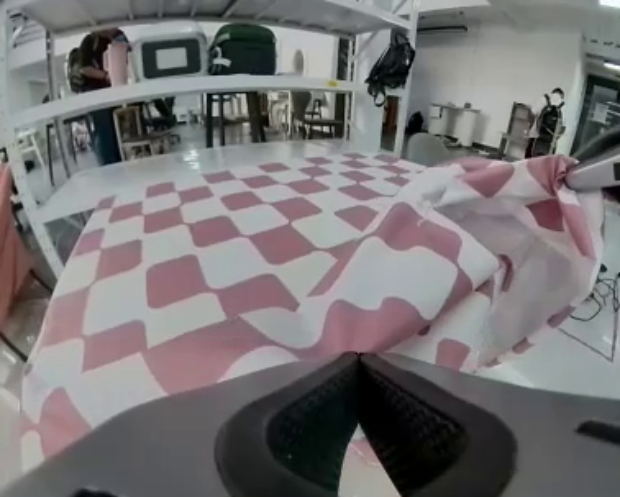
Which is closer to the camera if you compare the spot at (391, 92) and the spot at (345, 240)?
[1] the spot at (345, 240)
[2] the spot at (391, 92)
Answer: 1
Quick one: the spot at (309, 217) nearer the lens than the spot at (184, 268)?
[1] Yes
[2] No
Answer: 2
The spot at (256, 71) is how far from the camera?
[1] 47.0 centimetres
[2] 97.8 centimetres
Answer: 2
How far back from the lens is the spot at (446, 66)?
[1] 359.6 centimetres
[2] 661.5 centimetres
Answer: 1
what is distance of the spot at (230, 225) to the camera
[1] 4.2 centimetres
[2] 8.7 centimetres
[3] 18.1 centimetres
[4] 37.7 centimetres
Answer: 4
